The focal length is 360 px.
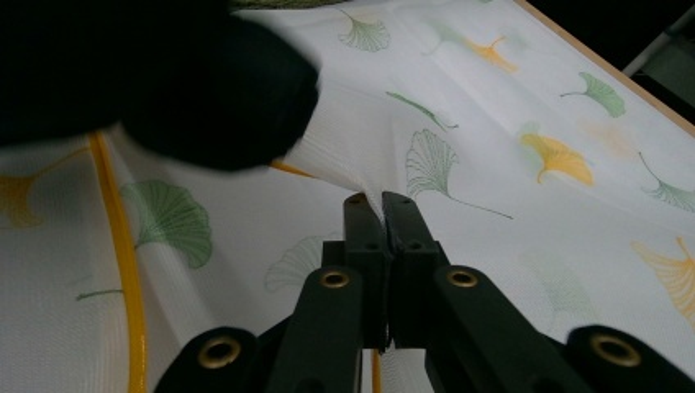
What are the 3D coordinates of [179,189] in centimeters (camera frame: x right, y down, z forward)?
(-8.4, -0.3, 17.7)

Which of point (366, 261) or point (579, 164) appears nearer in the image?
point (366, 261)

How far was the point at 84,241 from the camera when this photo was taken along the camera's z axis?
15.3 cm

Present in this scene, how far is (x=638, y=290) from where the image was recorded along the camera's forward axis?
0.696ft

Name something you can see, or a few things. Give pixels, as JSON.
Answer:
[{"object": "mesh cloth", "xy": [345, 176]}]

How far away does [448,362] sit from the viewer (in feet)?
0.224

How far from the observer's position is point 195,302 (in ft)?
0.494

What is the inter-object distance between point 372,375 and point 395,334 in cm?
7.5

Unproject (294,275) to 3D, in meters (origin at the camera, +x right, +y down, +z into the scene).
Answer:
(-0.025, 0.037, 0.167)

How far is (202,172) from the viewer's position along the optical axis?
186 mm

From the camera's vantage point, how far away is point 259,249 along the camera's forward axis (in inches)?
6.69

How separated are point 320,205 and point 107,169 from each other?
0.349 ft

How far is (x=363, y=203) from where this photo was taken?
110 millimetres

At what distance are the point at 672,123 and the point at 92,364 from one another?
1.571 feet

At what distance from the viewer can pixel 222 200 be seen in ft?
0.590

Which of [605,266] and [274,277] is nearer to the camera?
[274,277]

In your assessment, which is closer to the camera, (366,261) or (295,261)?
(366,261)

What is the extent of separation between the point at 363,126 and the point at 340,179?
48 mm
